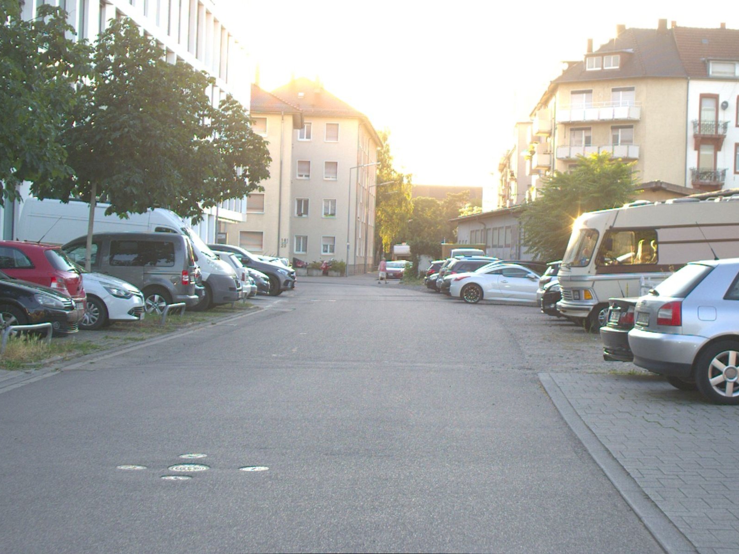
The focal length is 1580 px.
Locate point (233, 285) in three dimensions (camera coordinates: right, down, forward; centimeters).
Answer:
(-327, 20, 3803)

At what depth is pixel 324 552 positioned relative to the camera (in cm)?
795

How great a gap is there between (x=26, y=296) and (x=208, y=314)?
11423mm

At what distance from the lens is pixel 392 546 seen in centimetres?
812

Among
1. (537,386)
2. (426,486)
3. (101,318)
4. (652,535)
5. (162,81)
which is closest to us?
(652,535)

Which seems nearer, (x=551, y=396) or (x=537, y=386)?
(x=551, y=396)

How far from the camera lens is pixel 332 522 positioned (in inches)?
344

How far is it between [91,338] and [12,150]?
4.62 meters

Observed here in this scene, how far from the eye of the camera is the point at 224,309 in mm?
36381

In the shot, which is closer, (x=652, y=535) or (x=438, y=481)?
(x=652, y=535)

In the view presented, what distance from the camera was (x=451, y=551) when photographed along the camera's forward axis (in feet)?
26.2

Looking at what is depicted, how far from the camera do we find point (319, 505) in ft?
30.6

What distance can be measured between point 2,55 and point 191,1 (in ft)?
168

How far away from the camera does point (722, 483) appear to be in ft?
33.8

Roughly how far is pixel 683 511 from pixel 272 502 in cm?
239

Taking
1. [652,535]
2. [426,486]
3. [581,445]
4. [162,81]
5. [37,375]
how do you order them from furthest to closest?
[162,81]
[37,375]
[581,445]
[426,486]
[652,535]

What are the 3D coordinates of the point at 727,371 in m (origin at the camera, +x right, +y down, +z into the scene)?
(3.45, 0.91, 15.29)

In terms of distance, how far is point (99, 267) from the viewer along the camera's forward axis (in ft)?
94.6

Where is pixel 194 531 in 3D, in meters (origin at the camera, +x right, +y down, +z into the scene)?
(-0.93, 1.34, 8.37)

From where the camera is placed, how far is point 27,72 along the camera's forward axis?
19.8 m

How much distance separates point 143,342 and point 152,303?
4124 mm

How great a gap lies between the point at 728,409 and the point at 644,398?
118cm
